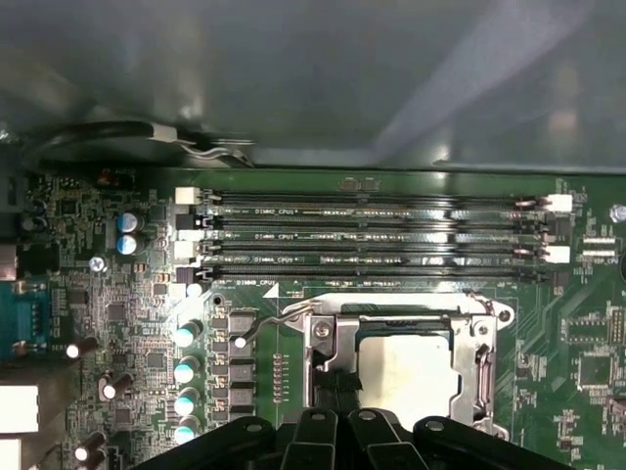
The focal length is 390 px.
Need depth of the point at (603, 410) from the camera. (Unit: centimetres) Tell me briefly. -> Close to 17.8 centimetres.
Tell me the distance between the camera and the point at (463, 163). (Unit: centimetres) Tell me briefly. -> Roughly 15.9 centimetres from the viewpoint.
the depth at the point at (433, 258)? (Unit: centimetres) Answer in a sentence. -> I'd say 16.9 centimetres.
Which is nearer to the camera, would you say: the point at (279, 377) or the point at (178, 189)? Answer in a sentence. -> The point at (178, 189) is closer to the camera.
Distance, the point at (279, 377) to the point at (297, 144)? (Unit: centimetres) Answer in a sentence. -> My estimate is 9.9 centimetres.
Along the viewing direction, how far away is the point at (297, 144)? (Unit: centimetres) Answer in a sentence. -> Its depth is about 14.4 centimetres.
